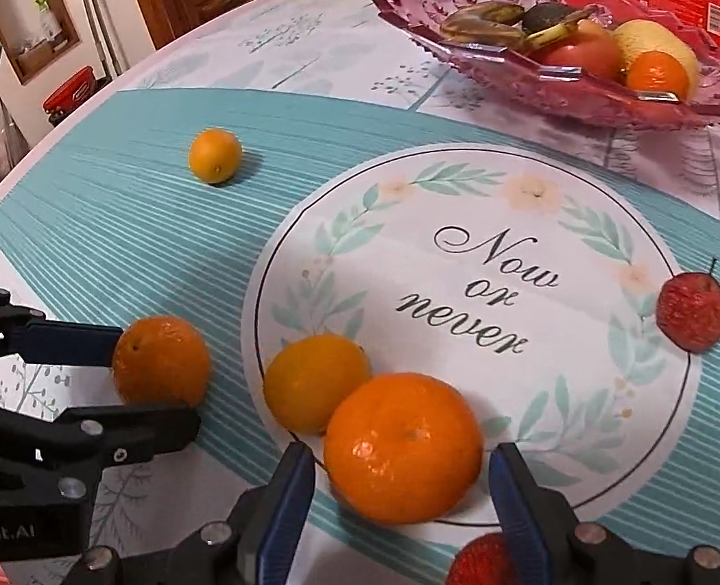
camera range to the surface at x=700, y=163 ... 205 mm
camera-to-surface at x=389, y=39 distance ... 350 mm
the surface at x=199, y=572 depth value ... 60 mm
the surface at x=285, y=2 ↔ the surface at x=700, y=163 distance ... 590 mm
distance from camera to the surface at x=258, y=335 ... 172 mm
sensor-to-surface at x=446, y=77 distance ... 286 mm
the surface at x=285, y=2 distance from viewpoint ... 526 mm
